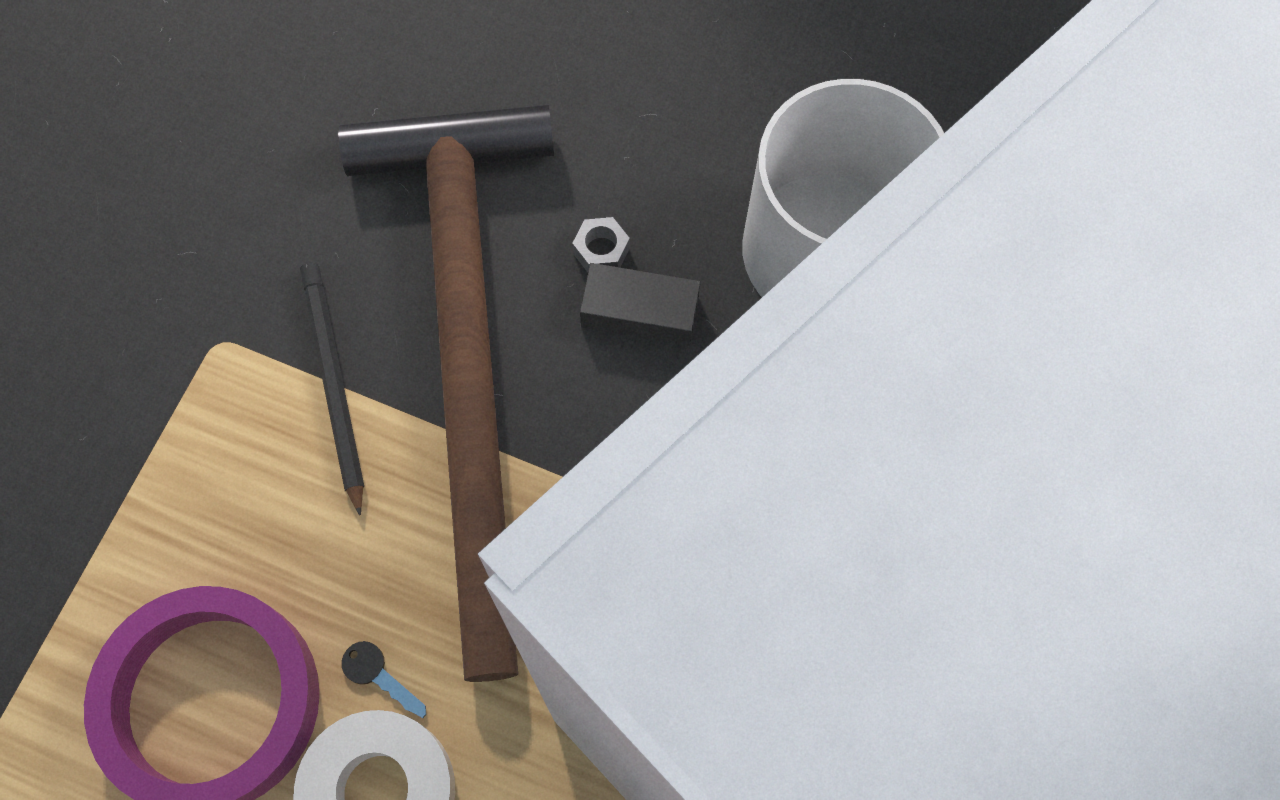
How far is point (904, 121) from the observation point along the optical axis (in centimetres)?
63.6

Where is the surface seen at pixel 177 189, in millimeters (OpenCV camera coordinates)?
(-247, -113, 704)

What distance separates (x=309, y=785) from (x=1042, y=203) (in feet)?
1.35

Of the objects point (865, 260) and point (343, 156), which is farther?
point (343, 156)

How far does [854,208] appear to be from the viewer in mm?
700

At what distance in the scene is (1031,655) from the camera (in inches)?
12.03

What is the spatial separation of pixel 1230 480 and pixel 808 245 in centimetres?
30.5

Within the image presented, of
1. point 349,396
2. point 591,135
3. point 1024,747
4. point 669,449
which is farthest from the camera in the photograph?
point 591,135

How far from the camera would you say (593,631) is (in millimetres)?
306

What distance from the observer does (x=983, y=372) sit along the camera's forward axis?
329 mm

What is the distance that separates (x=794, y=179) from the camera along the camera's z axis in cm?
70.4

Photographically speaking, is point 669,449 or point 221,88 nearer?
point 669,449

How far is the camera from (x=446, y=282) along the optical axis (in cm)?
65.9

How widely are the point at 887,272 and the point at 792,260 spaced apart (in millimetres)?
291

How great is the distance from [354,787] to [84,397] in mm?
242

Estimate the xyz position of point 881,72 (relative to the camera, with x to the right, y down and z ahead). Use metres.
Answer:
(0.134, -0.182, 0.733)

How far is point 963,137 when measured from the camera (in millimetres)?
350
